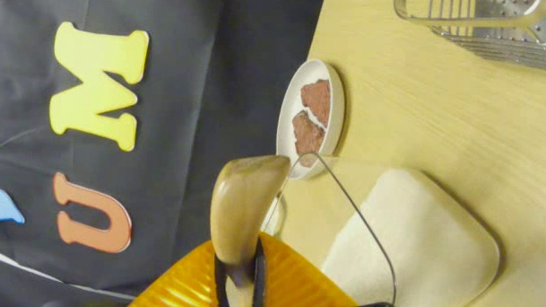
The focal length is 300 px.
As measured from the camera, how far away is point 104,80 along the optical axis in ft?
2.03

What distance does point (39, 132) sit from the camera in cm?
63.7

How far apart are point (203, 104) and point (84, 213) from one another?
1.814ft

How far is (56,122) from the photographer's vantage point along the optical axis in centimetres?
63.8

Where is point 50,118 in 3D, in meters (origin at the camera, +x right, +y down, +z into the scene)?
(-0.626, -0.095, 0.631)

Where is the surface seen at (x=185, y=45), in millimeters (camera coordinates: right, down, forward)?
(-203, -288, 609)

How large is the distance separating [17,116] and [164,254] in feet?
2.21

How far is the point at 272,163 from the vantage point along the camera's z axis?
101 millimetres

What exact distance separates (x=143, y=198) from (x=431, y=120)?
0.74 metres

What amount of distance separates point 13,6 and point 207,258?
3.041 ft

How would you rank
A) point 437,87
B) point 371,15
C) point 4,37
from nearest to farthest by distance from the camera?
point 437,87 < point 371,15 < point 4,37

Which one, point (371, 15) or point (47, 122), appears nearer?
point (371, 15)

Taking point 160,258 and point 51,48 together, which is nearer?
point 51,48

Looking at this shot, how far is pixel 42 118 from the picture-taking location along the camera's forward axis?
626 mm

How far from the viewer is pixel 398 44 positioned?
1.016ft

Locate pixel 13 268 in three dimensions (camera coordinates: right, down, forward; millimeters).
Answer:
(-1040, 614, 730)

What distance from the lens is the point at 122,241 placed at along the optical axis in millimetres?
784

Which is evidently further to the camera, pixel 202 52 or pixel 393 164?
pixel 202 52

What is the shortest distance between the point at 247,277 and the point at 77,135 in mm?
777

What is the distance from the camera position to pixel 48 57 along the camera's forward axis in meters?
0.56

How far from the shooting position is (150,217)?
77.3cm

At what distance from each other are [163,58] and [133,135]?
243 millimetres

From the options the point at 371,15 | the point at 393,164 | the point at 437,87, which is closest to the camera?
the point at 437,87
